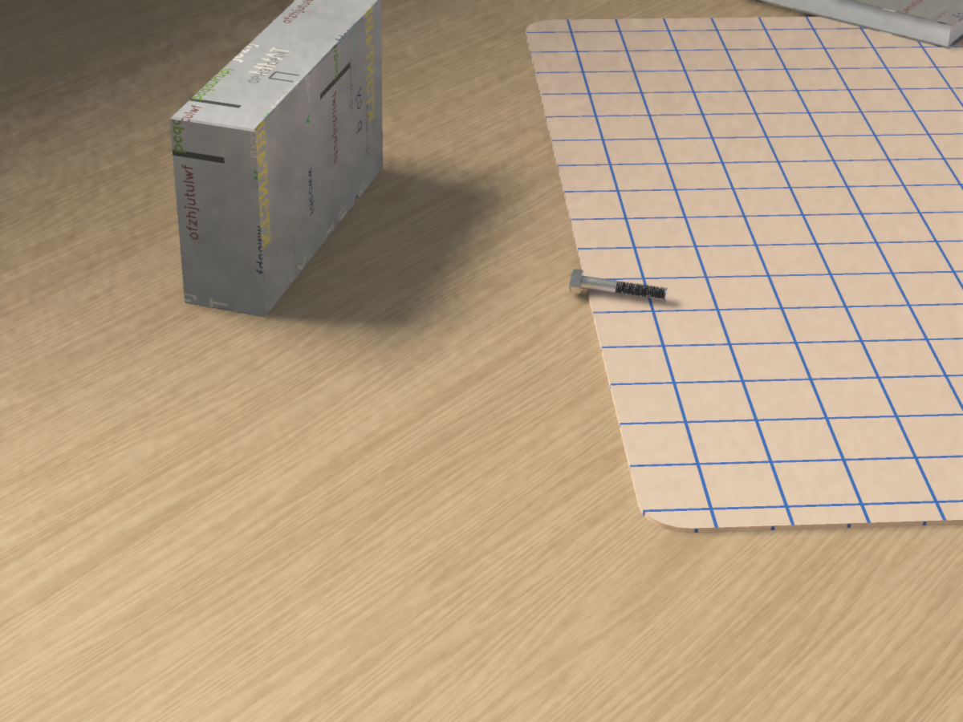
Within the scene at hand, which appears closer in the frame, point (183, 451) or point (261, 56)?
point (183, 451)

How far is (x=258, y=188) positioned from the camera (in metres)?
0.78

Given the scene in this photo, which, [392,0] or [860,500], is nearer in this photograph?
[860,500]

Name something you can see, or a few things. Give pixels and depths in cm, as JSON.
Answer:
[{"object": "box", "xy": [278, 152], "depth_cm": 79.3}]

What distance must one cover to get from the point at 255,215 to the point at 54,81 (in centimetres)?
28.8

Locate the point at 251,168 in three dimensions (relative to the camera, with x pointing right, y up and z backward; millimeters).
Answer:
(-96, 81, -773)

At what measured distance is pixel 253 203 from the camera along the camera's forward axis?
0.78 metres

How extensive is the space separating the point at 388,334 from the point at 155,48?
34.1cm

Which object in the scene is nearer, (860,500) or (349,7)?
(860,500)

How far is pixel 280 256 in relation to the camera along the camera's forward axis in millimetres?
817

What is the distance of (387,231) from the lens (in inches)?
34.70

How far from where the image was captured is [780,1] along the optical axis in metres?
1.12

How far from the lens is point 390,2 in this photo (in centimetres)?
112.7

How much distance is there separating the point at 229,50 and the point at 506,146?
19.7 centimetres

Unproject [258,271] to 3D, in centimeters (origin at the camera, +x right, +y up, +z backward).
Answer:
(-9.7, 3.9, -80.0)

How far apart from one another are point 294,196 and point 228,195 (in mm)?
45

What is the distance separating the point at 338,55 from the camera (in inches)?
33.23

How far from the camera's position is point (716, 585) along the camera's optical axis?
663 mm
